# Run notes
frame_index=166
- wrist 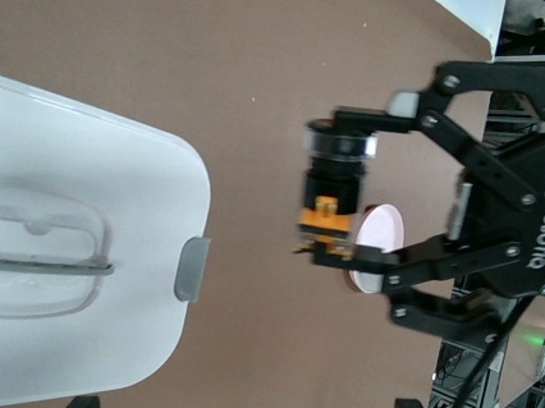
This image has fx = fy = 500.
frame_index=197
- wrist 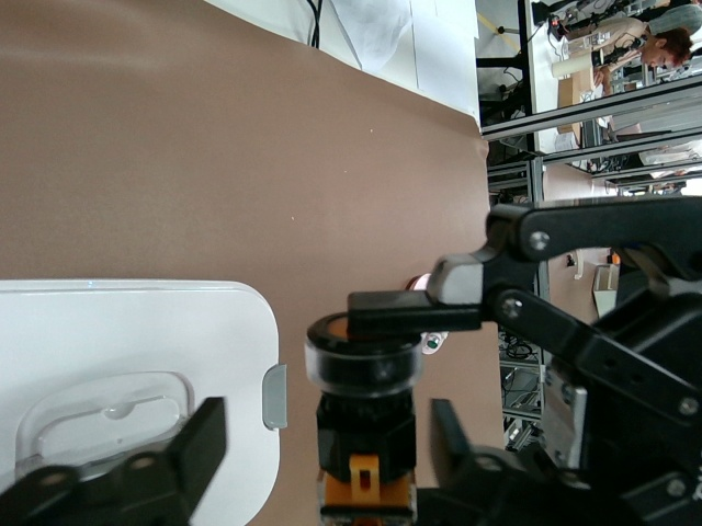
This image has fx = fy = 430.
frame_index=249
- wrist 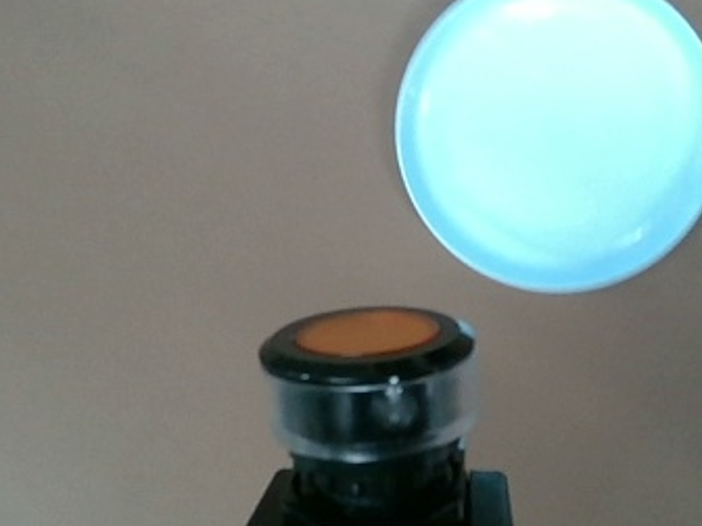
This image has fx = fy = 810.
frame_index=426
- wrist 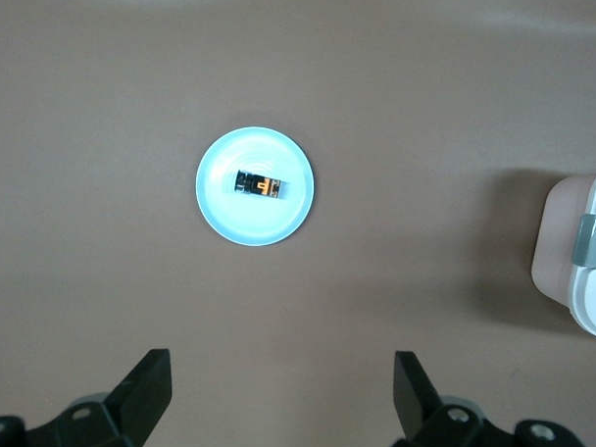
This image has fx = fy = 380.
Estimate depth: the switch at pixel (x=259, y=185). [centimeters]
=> Looks like 57.7 centimetres.
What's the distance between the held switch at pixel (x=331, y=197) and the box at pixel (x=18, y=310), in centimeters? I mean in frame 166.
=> approx 26.7 centimetres
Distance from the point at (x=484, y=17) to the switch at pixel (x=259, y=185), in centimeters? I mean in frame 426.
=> roughly 43.8 centimetres
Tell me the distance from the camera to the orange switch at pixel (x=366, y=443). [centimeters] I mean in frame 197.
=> Its depth is about 14.6 centimetres.
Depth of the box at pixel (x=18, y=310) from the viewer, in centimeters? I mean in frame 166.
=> That's 36.6 centimetres.
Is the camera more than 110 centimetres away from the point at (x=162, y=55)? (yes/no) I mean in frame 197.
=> no
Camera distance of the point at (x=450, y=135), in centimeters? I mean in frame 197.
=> That's 112.8 centimetres.
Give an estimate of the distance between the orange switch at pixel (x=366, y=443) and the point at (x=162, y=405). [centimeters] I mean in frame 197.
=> It's about 25.9 centimetres.
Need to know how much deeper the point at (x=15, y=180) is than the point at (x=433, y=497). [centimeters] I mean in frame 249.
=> Something like 43.0 centimetres.
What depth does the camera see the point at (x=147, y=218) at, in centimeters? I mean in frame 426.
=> About 62.7 centimetres from the camera.
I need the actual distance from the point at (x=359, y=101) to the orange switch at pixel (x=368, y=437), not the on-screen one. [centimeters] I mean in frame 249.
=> They're about 39.0 centimetres apart.
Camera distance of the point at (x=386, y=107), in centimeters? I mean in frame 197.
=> Roughly 89.3 centimetres from the viewpoint.
